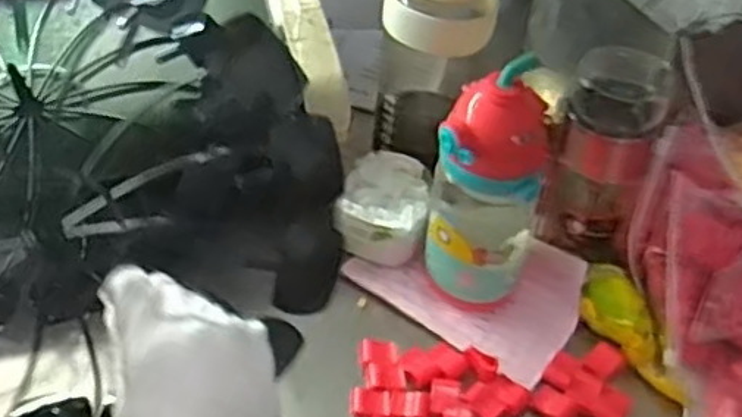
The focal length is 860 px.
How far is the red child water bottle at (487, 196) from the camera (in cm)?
63.3
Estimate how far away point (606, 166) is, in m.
0.610
